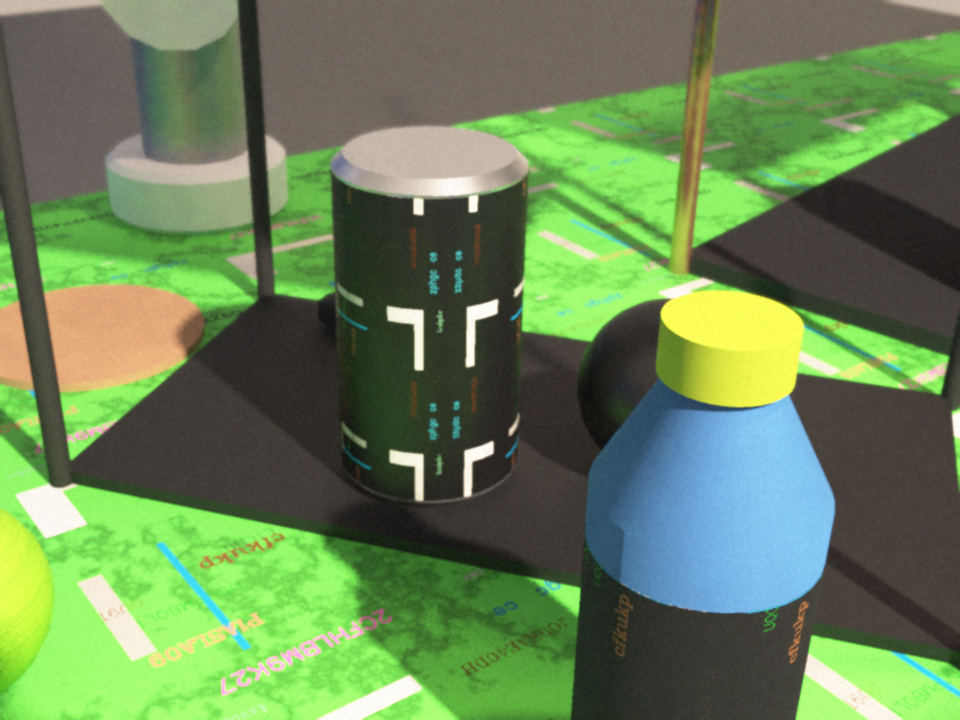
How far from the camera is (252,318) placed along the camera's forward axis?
564 millimetres

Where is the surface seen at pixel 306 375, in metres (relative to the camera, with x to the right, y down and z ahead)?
(-0.074, 0.007, 0.515)

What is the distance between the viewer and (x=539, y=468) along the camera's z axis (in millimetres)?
453

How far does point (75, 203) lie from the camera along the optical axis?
0.713 m

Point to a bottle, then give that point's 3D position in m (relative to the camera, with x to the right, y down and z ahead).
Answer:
(705, 528), at (0.047, 0.035, 0.252)

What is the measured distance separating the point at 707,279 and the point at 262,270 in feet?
0.755

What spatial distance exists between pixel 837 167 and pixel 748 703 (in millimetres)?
600

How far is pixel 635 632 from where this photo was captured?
26.8 cm

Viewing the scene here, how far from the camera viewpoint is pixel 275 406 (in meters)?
0.491

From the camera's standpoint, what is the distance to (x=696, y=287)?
62.1 centimetres

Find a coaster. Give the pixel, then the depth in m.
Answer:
(104,336), 0.547 m

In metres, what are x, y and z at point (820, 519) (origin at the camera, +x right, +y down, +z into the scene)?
(0.074, 0.035, 0.261)

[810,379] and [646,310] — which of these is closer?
[646,310]

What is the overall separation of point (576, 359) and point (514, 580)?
0.510 feet

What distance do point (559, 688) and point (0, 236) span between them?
0.454 m

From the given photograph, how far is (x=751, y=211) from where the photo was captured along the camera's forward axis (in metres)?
0.725

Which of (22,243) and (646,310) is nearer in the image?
(22,243)

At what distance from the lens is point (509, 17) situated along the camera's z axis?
468.4 cm

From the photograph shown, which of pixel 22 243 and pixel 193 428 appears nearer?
pixel 22 243
